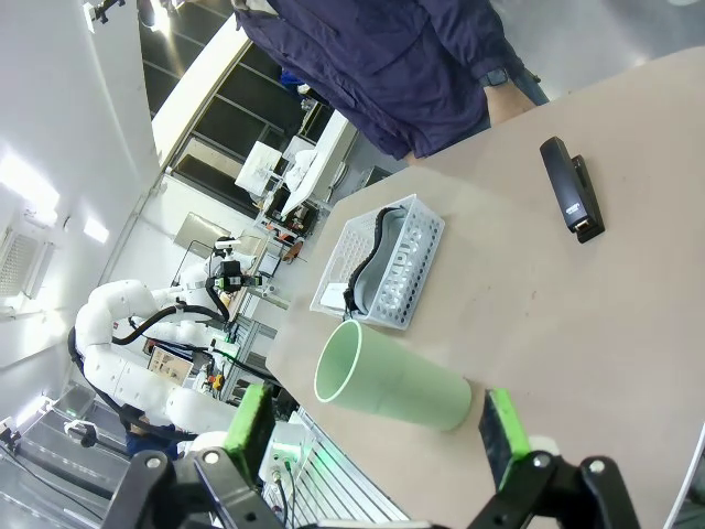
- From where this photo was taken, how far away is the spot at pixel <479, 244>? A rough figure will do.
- ~21 in
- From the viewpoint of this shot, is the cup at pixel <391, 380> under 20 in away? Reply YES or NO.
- YES
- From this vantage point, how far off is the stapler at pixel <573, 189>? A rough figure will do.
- ~14 in
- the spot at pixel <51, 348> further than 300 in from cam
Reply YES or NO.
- NO
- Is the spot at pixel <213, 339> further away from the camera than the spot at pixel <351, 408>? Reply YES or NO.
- YES
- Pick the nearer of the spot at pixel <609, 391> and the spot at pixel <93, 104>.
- the spot at pixel <609, 391>
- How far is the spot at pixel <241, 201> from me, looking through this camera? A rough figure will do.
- ~235 in
